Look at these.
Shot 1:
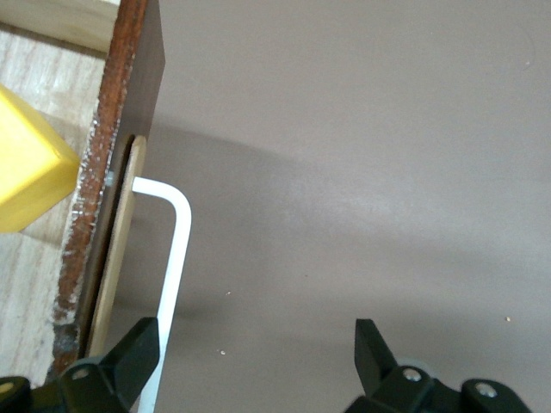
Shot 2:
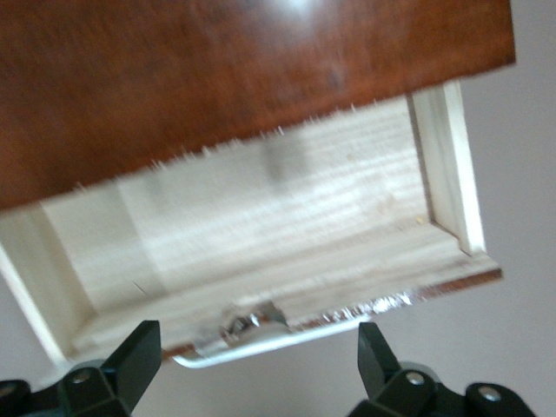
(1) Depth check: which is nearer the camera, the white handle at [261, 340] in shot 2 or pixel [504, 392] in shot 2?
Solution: Pixel [504, 392] in shot 2 is closer.
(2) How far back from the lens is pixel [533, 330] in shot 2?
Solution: Around 16.7 inches.
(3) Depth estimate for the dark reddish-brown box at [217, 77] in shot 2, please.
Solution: Somewhere near 6.5 inches.
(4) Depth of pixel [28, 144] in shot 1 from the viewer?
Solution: 5.3 inches or so.
